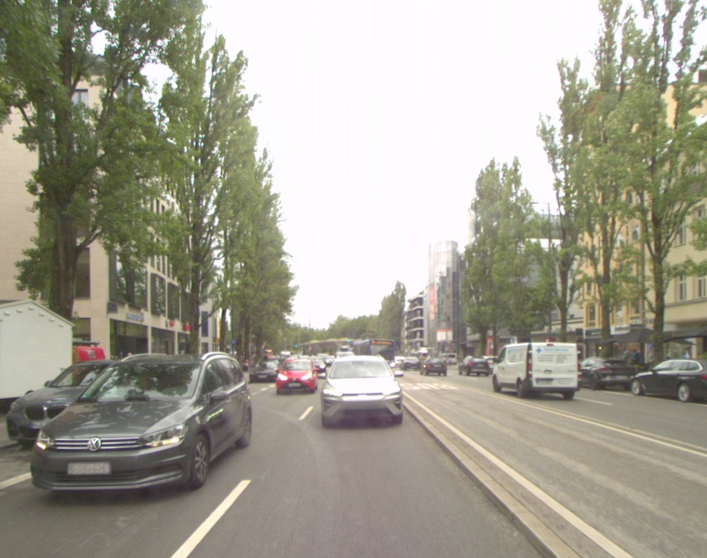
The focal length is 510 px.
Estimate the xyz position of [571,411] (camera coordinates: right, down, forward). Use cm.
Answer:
(623, 380, 1420)

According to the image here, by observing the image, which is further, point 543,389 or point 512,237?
point 512,237

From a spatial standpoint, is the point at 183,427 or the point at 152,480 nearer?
the point at 152,480

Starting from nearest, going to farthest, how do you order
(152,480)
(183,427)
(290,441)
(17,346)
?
(152,480), (183,427), (290,441), (17,346)

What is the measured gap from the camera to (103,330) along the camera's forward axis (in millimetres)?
31340

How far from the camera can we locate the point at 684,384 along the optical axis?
16.5 meters

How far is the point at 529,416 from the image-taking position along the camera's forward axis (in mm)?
11961

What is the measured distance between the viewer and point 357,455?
819 centimetres

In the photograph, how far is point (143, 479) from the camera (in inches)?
198

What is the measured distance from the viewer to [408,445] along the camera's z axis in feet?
29.4

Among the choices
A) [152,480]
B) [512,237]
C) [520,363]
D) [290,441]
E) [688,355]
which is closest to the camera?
[152,480]

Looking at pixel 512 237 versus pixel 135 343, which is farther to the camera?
pixel 512 237

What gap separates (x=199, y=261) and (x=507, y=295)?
124 ft

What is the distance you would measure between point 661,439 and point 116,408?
9592 mm

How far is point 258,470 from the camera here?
285 inches

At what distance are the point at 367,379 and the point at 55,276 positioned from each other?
11268mm

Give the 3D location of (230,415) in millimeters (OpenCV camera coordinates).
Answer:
(-1767, 1978, 7152)

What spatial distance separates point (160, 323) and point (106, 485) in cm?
4125

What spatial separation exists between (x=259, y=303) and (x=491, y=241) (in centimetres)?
2917

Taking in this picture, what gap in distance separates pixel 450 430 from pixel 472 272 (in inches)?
2052

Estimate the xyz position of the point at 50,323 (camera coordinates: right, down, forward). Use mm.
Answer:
(-8846, 1366, 14984)

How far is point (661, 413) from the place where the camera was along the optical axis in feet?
44.9

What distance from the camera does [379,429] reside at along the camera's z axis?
35.8 ft
